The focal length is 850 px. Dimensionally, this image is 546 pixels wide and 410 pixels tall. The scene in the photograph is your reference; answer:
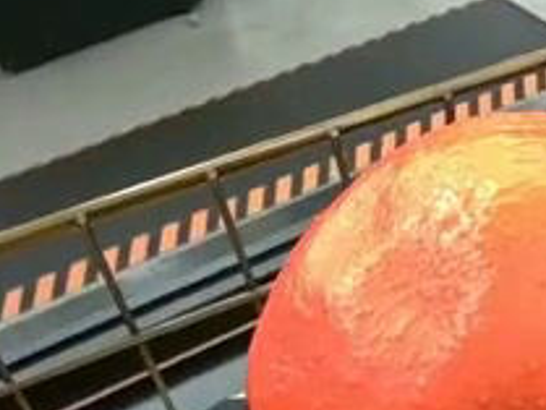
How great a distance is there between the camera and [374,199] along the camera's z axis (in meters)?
0.096

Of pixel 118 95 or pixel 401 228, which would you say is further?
pixel 118 95

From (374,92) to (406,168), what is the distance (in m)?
1.932

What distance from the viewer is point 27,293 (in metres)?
1.699

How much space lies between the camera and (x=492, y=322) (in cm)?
7.9

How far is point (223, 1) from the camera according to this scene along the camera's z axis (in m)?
2.551

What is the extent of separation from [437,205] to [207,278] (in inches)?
9.88

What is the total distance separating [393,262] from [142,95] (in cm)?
217.2

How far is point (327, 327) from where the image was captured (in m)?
0.090

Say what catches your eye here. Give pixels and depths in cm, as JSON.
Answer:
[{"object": "orange", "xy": [529, 400], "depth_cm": 7.6}]

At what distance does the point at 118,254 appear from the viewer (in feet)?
5.697

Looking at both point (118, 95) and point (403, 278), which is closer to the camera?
point (403, 278)

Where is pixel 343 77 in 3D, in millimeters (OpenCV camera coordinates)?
(178, -304, 2080)

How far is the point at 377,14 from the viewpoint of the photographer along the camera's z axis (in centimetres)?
230.0

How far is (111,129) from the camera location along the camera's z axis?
2114 millimetres

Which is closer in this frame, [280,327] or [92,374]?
[280,327]

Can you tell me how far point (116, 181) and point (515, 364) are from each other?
189.7cm

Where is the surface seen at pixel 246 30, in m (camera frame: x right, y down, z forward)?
(-0.055, -0.462, 2.378)
